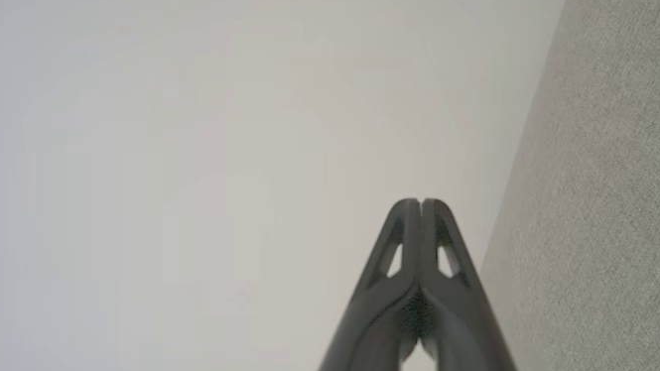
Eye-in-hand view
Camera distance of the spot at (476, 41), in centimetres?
57.3 centimetres

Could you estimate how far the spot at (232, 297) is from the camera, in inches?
32.5 inches

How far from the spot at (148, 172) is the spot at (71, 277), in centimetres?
23.7 centimetres

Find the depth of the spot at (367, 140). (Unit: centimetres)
66.0 centimetres

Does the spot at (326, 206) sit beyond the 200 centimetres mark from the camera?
no

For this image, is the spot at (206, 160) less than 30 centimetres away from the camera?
no

